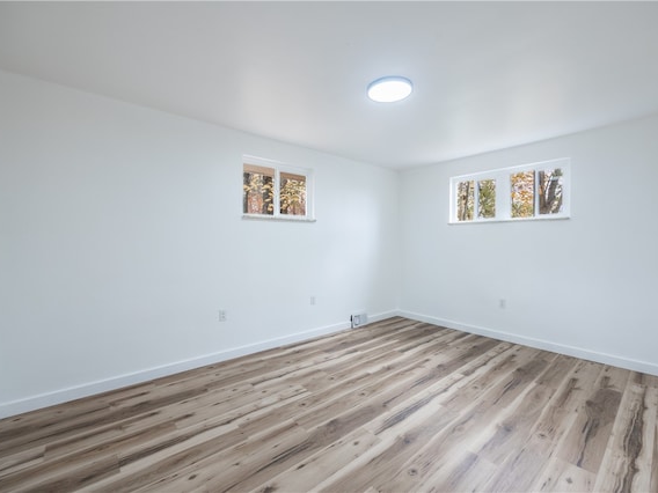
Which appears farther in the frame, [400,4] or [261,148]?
[261,148]

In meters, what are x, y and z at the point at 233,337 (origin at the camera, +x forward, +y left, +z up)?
(3.20, 1.01, -0.97)

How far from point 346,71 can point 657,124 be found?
9.82ft

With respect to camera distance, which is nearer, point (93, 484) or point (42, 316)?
point (93, 484)

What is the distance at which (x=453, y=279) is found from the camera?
4273 mm

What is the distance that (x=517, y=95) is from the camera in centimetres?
236

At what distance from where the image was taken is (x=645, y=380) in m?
2.63

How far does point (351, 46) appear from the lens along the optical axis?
180 centimetres

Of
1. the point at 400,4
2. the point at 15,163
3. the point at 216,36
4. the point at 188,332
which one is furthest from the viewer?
the point at 188,332

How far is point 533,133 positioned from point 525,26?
1944 mm

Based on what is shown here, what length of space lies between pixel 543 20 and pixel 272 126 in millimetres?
2306

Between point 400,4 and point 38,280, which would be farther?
point 38,280

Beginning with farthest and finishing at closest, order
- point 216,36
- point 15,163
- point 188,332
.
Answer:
point 188,332 > point 15,163 > point 216,36

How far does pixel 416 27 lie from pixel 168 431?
9.49 ft

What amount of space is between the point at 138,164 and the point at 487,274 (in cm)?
412

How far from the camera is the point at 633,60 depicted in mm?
1879

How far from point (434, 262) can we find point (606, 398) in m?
2.45

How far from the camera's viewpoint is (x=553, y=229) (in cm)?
333

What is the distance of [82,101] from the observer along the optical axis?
241 cm

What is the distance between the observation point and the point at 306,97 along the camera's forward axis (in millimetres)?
2465

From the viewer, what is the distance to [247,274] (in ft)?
10.9

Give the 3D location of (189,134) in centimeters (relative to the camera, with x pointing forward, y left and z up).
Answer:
(292, 135, 108)

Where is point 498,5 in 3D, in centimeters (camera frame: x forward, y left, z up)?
(147, -85, 121)
